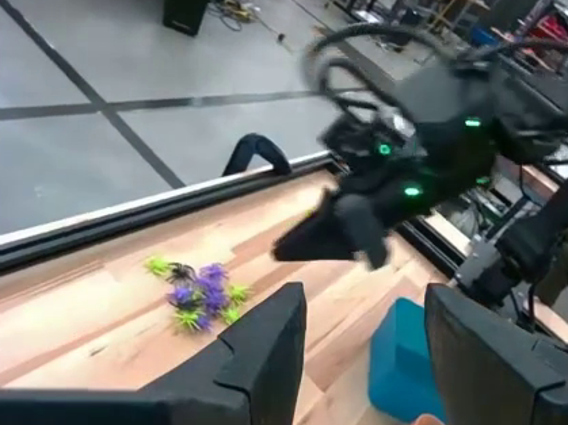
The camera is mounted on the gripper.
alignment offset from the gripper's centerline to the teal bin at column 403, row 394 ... Right: 6.8 cm; down: 27.0 cm
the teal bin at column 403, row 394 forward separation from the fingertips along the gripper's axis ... 28.3 cm
